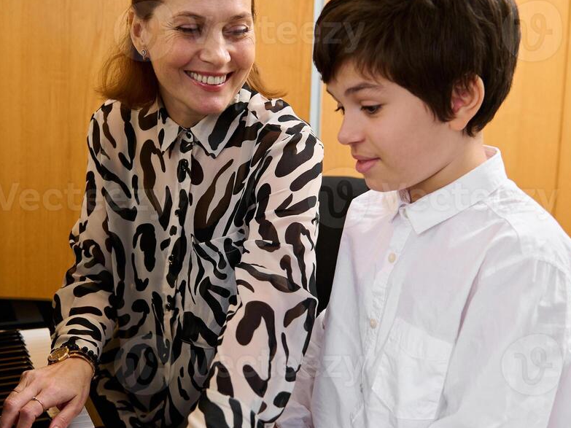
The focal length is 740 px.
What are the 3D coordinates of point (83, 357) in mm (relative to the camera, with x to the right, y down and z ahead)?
(-320, 229, 1139)

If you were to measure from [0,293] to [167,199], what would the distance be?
3.95 ft

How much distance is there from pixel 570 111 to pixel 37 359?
231 cm

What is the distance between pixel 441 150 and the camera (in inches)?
43.8

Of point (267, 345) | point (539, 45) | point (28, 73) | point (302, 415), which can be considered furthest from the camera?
point (539, 45)

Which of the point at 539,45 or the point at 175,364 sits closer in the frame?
the point at 175,364

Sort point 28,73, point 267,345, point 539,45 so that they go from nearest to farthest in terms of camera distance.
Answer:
point 267,345 → point 28,73 → point 539,45

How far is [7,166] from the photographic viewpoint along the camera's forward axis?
2172 millimetres

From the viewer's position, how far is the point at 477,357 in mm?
1018

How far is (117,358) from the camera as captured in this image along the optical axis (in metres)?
1.36

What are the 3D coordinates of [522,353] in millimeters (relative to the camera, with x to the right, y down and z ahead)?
(301, 179, 989)

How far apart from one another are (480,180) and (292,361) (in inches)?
15.1

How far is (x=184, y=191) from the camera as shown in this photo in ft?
4.05

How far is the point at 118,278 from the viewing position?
1.34 m

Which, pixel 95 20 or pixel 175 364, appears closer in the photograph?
pixel 175 364

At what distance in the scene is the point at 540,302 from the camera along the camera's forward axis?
1.01 meters

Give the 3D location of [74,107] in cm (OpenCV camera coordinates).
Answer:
(-65, -33, 221)

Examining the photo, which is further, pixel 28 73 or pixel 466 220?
pixel 28 73

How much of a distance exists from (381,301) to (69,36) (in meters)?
1.47

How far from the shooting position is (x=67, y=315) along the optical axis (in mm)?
1253

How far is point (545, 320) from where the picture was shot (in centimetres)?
101

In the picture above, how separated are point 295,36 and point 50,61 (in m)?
0.80

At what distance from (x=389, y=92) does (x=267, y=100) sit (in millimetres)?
245
